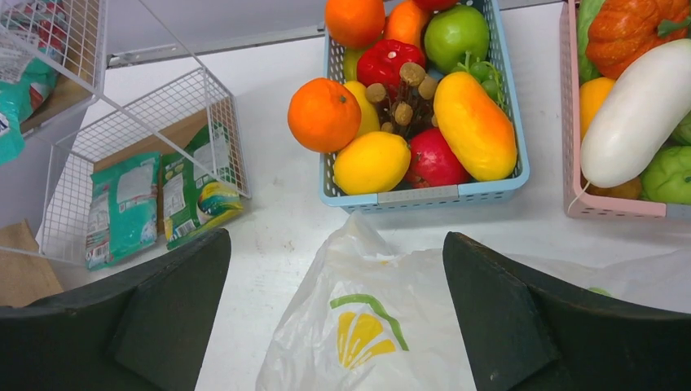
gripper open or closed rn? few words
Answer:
open, jaws apart
distance the lemon at (371,163) and the point at (540,134)
[cm]
Answer:
My estimate is 22 cm.
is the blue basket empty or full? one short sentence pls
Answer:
The blue basket is full of fruit and other produce.
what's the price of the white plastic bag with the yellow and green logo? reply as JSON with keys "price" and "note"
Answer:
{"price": null, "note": "can't tell the price from the photo"}
